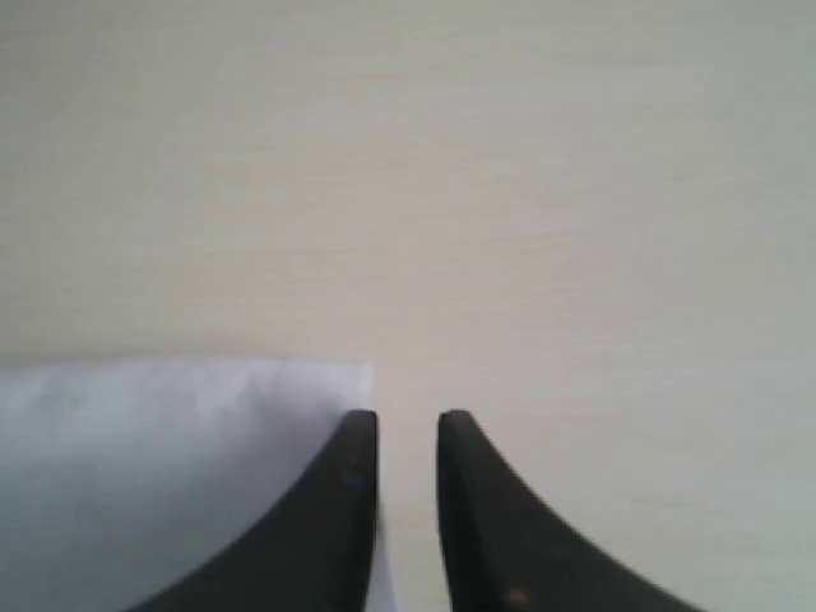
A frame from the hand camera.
(1) Robot, how far up or down in your own frame do you need to shift to line up with the white cloth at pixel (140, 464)? Use a full sentence.
Solution: In the gripper frame, the vertical correction needed to align with the white cloth is 3.4 cm down.
(2) distance left right from fingers to the white cloth? Use a full sentence.
Solution: Centering the tool tip on the white cloth calls for a sideways translation of 7.1 cm left.
(3) How far must the end effector move forward until its tips are level with the white cloth? Use a full sentence.
Solution: Along where the gripper points, the separation between its tips and the white cloth is 4.3 cm.
